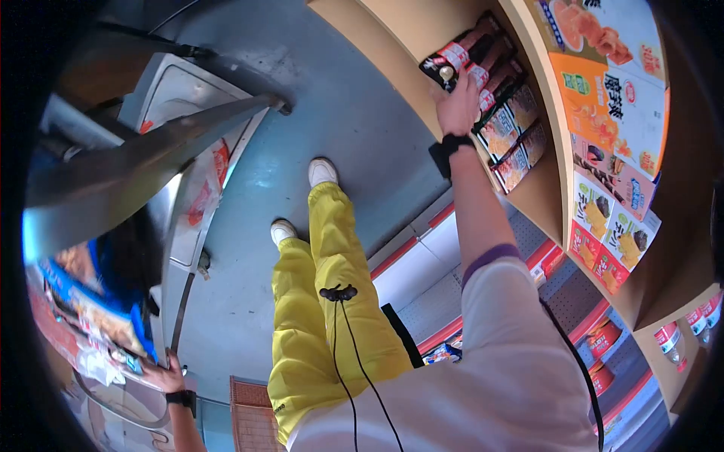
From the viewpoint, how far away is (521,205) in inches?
24.81

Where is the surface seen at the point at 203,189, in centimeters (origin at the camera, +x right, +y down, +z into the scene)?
(-54.2, -13.2, 56.2)

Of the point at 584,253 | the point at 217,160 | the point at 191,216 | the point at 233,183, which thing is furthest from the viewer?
the point at 233,183

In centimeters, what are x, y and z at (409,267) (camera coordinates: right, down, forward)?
(14.8, 16.6, 107.3)

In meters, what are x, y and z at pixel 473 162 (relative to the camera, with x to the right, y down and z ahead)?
(0.143, -0.104, 0.315)

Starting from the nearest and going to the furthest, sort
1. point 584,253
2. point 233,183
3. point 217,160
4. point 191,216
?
point 584,253, point 217,160, point 191,216, point 233,183

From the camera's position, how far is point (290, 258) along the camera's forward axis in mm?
863

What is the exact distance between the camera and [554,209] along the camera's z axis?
543mm

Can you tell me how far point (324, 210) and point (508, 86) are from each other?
69.1 centimetres

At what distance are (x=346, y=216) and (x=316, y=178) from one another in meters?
0.191

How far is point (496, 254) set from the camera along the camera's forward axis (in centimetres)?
25.9

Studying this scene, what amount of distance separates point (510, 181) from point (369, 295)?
0.558 meters

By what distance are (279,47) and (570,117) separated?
0.819 meters

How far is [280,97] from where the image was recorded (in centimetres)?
55.4

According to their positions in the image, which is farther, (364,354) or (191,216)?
(191,216)

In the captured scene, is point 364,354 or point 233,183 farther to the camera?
point 233,183

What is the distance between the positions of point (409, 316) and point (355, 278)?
0.837m

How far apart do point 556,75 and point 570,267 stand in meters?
1.043

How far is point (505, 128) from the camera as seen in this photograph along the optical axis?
51.7cm

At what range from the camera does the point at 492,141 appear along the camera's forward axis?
53.3 cm

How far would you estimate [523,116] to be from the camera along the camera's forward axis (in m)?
0.504

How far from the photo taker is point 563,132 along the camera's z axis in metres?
0.215
